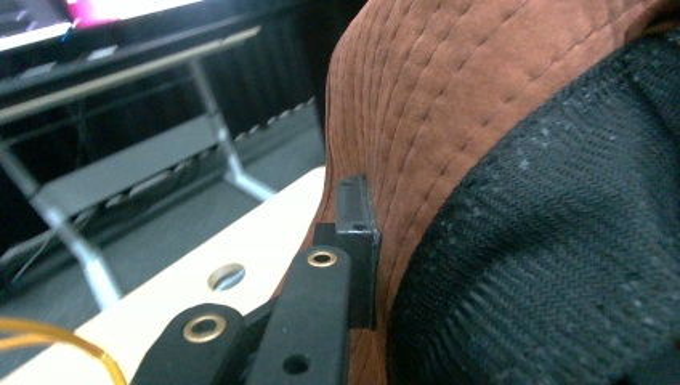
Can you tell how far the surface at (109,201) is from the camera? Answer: Somewhere near 193.8 cm.
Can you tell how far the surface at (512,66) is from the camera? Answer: Somewhere near 6.5 cm.
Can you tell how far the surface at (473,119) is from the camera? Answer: Somewhere near 6.9 cm.
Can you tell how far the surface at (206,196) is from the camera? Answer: Somewhere near 182.1 cm.
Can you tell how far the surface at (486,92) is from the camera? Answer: Somewhere near 6.8 cm.
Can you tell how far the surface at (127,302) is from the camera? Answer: Somewhere near 42.4 cm.
